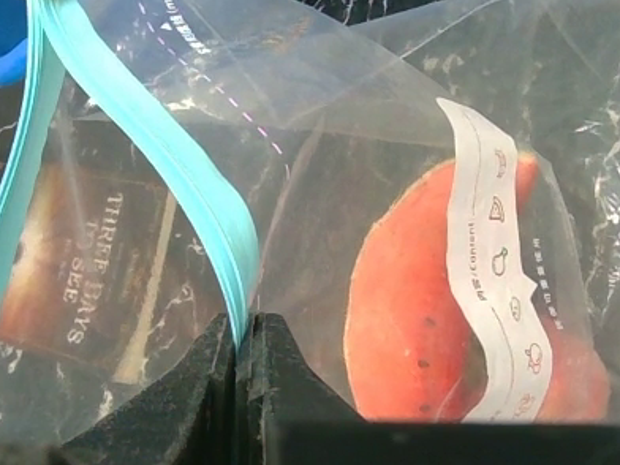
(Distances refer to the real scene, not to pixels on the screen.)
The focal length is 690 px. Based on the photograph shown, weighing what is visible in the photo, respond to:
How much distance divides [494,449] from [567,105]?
13.46 inches

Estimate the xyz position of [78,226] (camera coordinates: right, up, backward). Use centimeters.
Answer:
(-6.8, 0.2, -19.7)

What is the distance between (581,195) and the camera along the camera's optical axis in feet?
1.120

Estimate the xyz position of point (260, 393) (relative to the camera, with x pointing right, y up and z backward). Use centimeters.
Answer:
(-0.7, -2.3, -9.7)

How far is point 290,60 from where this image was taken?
0.200 m

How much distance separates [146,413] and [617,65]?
0.327 meters

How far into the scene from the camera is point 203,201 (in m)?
0.131

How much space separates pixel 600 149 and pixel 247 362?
0.274 meters

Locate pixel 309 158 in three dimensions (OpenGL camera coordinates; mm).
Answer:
(-1, 21, -200)

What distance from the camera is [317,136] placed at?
20.1 centimetres

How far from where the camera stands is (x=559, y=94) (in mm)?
349

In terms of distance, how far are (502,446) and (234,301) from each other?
0.315 feet

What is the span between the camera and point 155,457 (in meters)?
0.072

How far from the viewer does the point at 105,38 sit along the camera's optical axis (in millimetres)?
166

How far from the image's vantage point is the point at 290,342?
12.4 cm

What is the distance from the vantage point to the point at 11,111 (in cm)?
57.9
